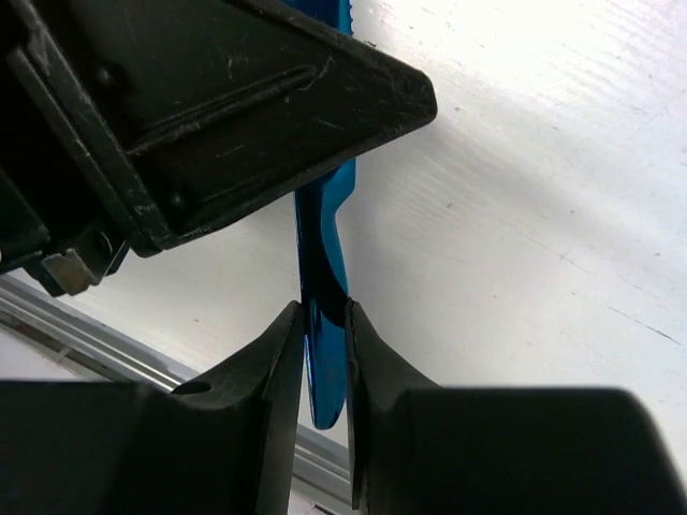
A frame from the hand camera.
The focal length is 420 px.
Question: distance camera the surface at column 477, row 47
In m, please.
Answer: ~0.156 meters

Question: The surface at column 428, row 18 is how far from the camera? In m, please.
Answer: ~0.155 meters

Question: how far is it the surface at column 477, row 47 to the surface at column 481, row 476
In m, please.
Answer: ~0.164 meters

Question: How far does the surface at column 556, row 136 lie from the point of view of this shot? In m, please.
Answer: ~0.164 meters

Question: How much distance separates the camera from the surface at column 94, row 271? In m, please.
Answer: ~0.086 meters

Question: What's the spatial distance between the surface at column 94, row 271 and the surface at column 428, row 18? In m, please.
Answer: ~0.142 meters

Question: Determine the distance from the surface at column 163, row 163 to the surface at column 556, row 136. In m, please.
Answer: ~0.145 meters

Question: What distance separates the surface at column 163, row 163 from the camera? In m, please.
Answer: ~0.098 meters

